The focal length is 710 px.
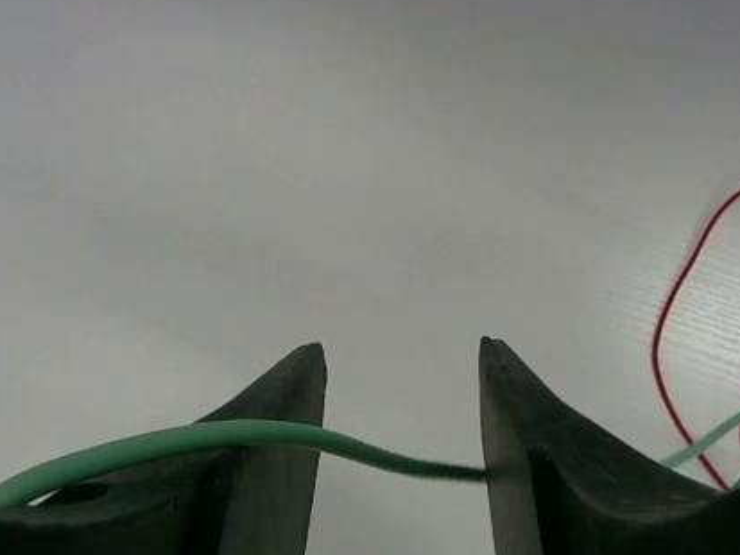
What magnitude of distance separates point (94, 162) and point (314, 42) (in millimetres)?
181

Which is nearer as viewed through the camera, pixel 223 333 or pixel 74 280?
pixel 223 333

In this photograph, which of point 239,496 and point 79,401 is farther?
point 79,401

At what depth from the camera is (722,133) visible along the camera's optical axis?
0.39 m

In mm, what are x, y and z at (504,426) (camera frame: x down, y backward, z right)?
(21, -101, 19)

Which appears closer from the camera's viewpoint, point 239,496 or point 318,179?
point 239,496

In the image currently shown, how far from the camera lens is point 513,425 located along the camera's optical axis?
0.10 m

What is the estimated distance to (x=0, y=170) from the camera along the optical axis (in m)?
0.55

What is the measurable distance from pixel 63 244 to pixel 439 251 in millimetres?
273

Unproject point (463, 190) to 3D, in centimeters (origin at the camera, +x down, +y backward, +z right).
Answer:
(-5.3, -43.1, 5.7)

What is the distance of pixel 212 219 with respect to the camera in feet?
1.58

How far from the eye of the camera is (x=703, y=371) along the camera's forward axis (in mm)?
370

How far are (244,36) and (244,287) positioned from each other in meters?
0.18

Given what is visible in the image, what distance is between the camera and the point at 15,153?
546 millimetres

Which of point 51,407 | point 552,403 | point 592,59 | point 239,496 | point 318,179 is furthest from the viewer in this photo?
point 51,407

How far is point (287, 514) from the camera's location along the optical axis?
0.360 ft

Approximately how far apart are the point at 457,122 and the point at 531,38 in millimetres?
70

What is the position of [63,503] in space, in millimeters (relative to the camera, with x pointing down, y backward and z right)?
(22, -72, -30)

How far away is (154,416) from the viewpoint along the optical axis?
0.47m

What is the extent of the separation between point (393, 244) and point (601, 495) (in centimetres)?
37.2

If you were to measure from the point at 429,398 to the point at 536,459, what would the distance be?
1.099 ft

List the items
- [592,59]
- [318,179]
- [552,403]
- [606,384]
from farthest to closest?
[318,179] > [592,59] > [606,384] > [552,403]

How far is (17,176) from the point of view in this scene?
541 mm
